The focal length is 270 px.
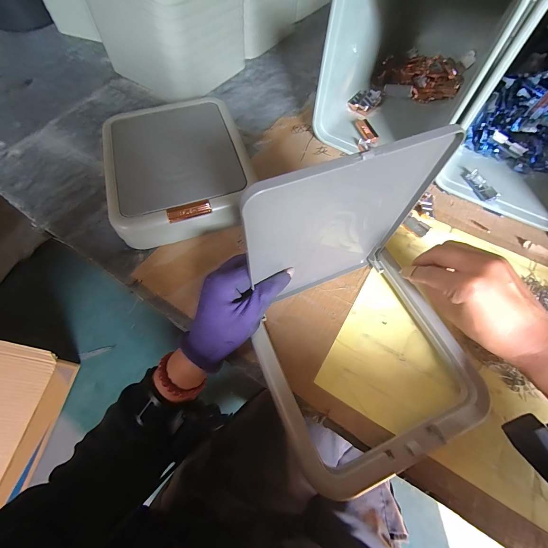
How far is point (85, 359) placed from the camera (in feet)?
3.46

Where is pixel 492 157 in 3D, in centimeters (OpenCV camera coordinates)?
(38.9, -20.7, 48.1)

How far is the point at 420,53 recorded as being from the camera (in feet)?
1.90

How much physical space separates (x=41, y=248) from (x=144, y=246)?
1.27 meters

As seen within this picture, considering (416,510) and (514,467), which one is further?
(416,510)

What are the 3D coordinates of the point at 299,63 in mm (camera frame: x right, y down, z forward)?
(62, -505, 647)

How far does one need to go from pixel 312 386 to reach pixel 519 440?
0.18 metres

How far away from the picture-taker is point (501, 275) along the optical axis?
0.749 ft

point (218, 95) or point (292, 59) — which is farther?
point (292, 59)

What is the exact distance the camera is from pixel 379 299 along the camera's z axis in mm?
361

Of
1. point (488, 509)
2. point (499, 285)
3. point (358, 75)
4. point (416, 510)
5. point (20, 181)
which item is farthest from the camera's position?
point (416, 510)

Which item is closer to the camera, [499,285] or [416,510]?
[499,285]

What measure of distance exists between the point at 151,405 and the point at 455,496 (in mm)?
317

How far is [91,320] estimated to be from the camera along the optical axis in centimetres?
115.6

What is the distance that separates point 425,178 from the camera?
243 millimetres

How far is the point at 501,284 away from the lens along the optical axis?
227 mm

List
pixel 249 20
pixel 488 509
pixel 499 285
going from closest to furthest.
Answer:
pixel 499 285, pixel 488 509, pixel 249 20

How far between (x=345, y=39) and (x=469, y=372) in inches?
19.07

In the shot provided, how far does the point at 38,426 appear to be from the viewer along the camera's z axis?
2.774 ft

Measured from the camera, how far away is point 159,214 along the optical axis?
363mm

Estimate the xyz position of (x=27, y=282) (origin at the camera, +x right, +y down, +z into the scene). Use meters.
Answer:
(-1.197, 0.040, 1.312)

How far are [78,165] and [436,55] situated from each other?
29.17 inches

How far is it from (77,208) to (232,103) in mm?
361
